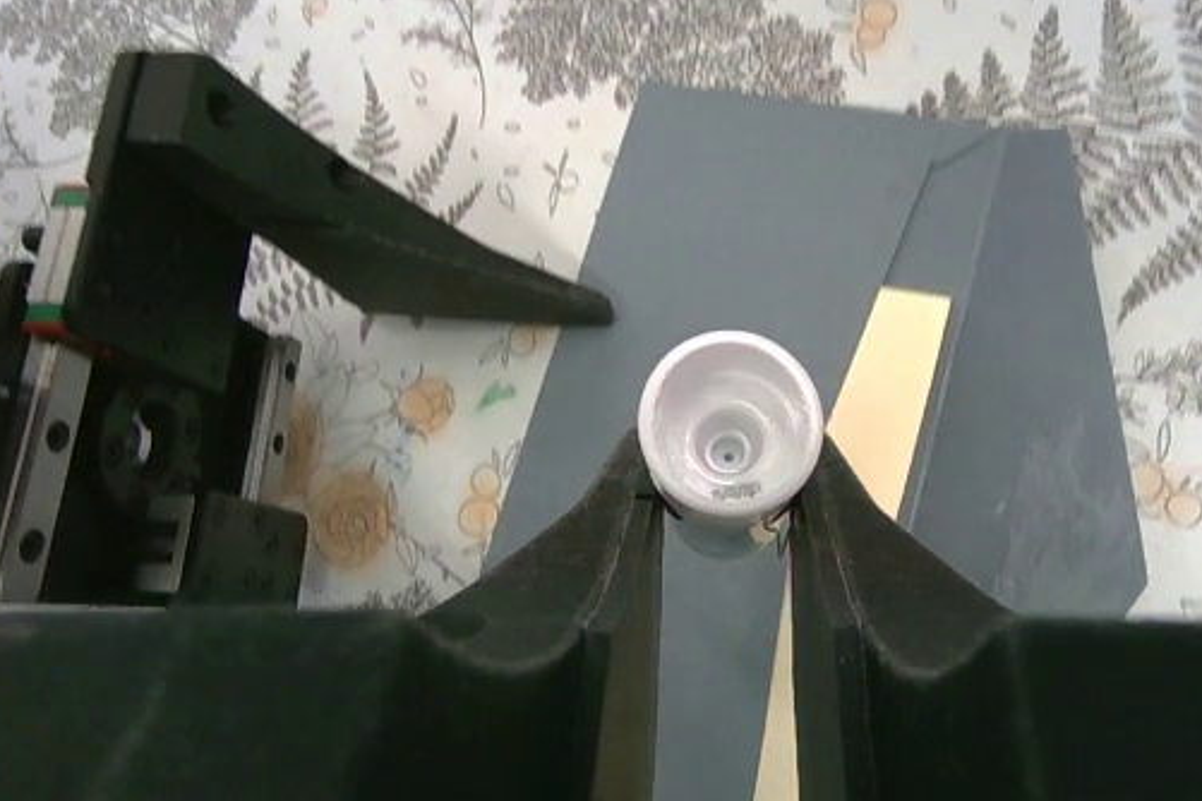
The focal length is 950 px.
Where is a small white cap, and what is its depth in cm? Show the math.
Pixel: (728, 423)
Edge pixels: (653, 370), (801, 489)
Apparent size = sqrt((801 - 653)**2 + (489 - 370)**2) = 190 px
Real size ~ 2.0 cm
Depth = focal length * real size / apparent size = 950 * 2.0 / 190 = 10.0 cm
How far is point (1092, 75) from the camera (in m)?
0.253
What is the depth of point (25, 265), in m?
0.177
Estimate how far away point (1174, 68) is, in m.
0.248
